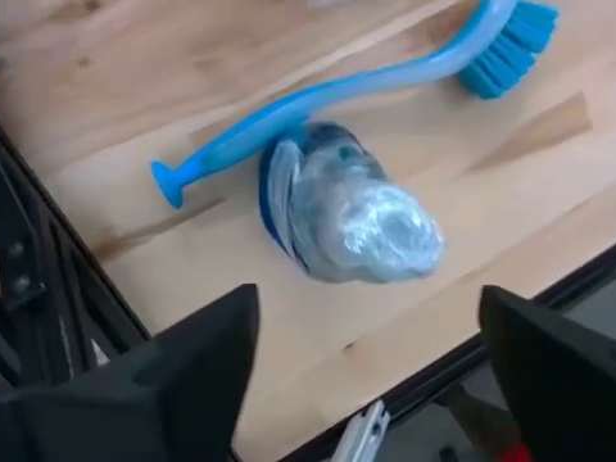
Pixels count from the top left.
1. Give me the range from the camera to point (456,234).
0.298 meters
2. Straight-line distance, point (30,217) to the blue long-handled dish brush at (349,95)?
0.181 meters
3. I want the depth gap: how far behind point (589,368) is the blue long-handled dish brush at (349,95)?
0.186 meters
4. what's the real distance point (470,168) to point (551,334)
0.236 meters
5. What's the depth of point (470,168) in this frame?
0.290 meters
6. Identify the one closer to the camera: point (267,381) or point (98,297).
point (98,297)
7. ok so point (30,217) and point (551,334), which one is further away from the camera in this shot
point (30,217)
